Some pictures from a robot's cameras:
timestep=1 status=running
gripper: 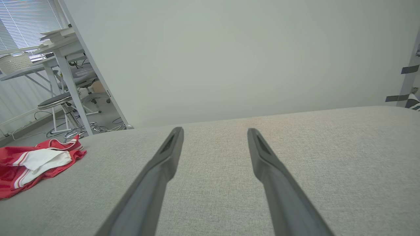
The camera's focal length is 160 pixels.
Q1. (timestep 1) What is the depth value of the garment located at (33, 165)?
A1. 0.396 meters

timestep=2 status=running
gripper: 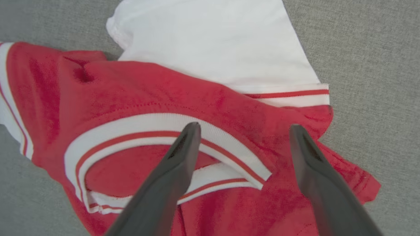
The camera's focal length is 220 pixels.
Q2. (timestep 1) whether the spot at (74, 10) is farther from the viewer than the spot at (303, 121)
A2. yes

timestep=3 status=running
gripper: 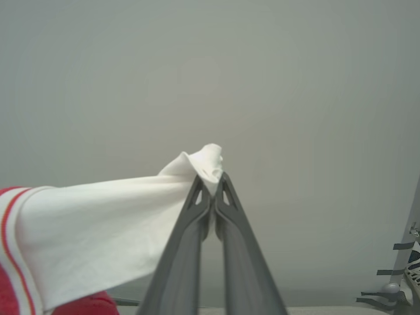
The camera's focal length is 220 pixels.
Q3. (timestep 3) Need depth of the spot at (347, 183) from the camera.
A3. 0.458 meters

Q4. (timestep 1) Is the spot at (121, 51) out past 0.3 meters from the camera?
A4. yes

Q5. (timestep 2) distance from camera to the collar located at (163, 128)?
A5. 0.136 meters

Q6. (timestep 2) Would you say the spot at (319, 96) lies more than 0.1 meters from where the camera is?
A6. yes

